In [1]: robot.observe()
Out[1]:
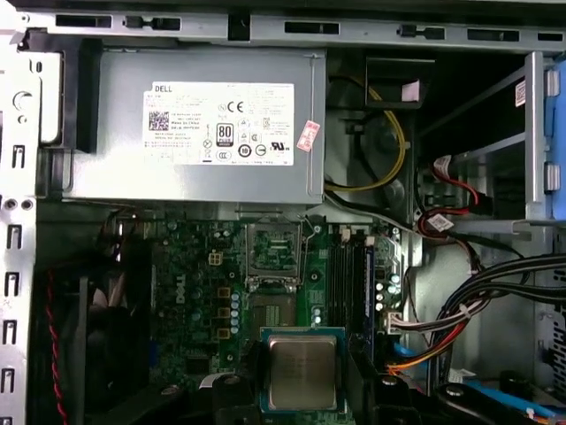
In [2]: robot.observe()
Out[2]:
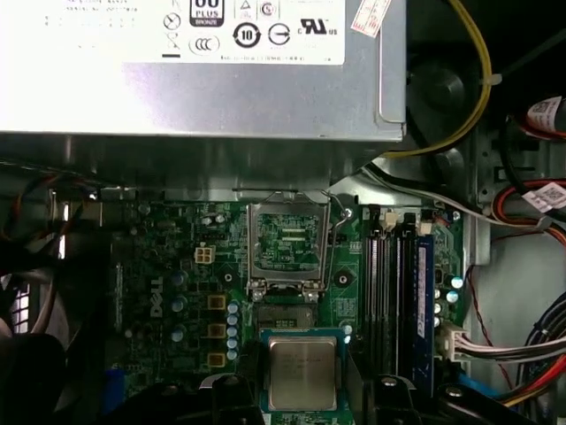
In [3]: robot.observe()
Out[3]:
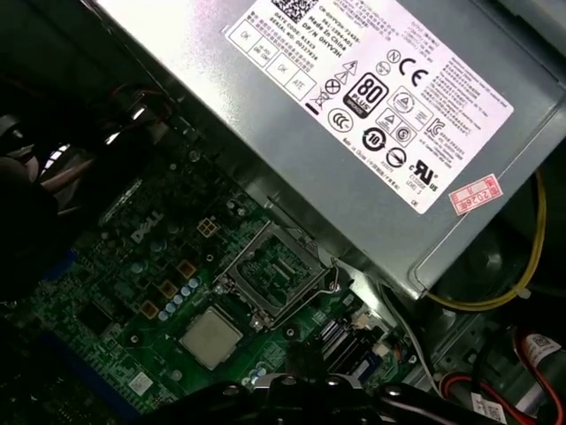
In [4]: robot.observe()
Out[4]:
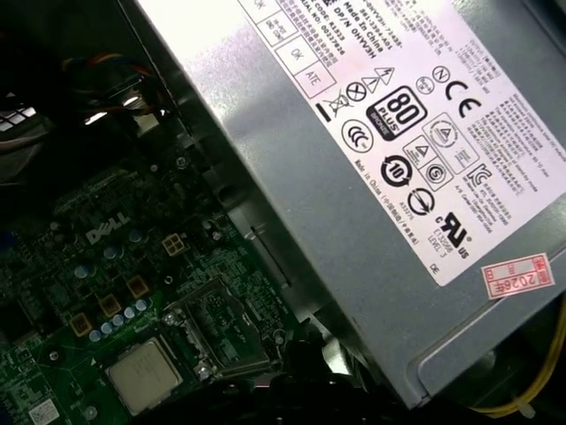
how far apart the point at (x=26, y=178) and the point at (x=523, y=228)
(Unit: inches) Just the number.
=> 7.1
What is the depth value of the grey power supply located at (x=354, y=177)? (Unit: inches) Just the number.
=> 2.9
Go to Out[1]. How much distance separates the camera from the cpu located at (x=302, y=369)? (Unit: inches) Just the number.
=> 5.9
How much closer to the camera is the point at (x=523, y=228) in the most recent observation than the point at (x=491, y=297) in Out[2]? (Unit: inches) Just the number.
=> 6.7
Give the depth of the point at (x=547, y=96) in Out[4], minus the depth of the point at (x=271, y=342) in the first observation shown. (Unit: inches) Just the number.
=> -2.8
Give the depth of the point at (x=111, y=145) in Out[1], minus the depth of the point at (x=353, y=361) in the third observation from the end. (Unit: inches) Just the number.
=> 1.9
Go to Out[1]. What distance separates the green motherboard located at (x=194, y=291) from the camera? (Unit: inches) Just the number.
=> 12.5
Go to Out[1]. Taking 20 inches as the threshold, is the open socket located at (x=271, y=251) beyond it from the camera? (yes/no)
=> no
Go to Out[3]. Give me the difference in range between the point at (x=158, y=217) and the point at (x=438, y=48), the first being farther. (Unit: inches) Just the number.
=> 5.4
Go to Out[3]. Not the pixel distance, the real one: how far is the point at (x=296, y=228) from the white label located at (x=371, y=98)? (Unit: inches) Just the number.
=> 5.9
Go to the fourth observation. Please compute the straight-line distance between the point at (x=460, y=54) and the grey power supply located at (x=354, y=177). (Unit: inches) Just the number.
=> 1.5
